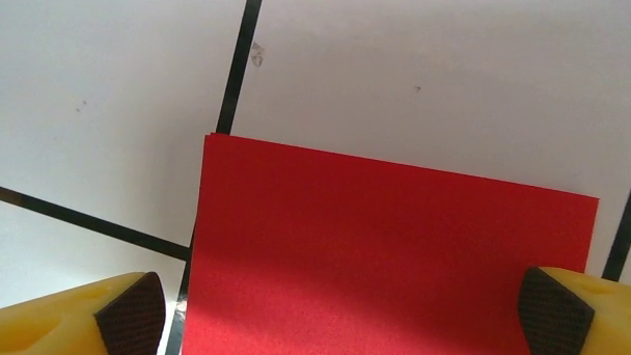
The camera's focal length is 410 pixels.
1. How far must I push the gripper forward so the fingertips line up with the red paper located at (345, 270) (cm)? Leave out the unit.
1.0
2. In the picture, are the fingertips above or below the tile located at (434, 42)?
below
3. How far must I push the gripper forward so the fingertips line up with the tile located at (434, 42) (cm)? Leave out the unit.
3.0
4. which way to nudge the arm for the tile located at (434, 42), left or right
right
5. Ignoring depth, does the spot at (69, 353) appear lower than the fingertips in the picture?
yes
